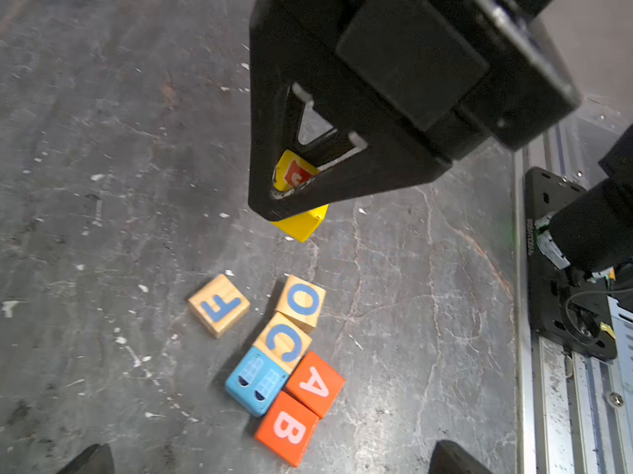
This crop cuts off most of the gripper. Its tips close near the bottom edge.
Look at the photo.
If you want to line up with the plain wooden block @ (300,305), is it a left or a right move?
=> right
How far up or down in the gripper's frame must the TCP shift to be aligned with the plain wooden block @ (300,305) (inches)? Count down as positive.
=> 1.3
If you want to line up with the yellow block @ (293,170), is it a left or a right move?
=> right
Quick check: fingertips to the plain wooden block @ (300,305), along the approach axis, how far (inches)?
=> 5.5
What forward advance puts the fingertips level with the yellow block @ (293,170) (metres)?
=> 0.092
